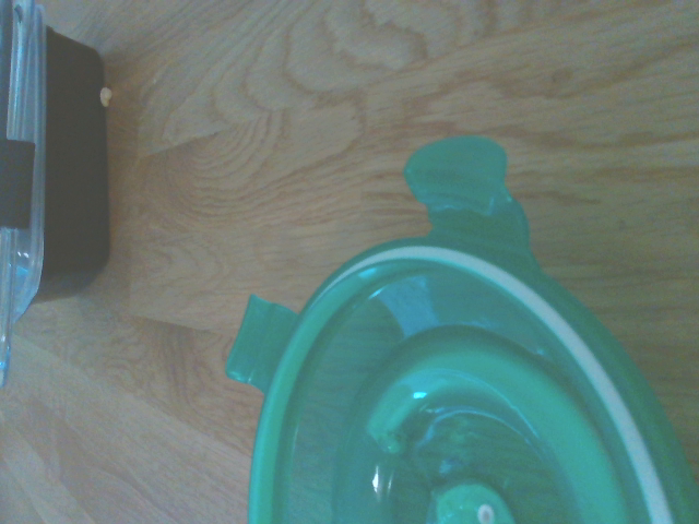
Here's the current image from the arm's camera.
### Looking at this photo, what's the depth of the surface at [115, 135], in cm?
47.5 cm from the camera.

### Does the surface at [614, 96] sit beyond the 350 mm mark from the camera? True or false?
False.

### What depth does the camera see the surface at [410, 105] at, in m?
Approximately 0.218 m.

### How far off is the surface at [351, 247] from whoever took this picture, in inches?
The surface at [351, 247] sits about 9.5 in away.

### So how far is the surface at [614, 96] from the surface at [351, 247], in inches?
Around 4.3 in.

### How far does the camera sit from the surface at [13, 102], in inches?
I'd estimate 16.9 in.

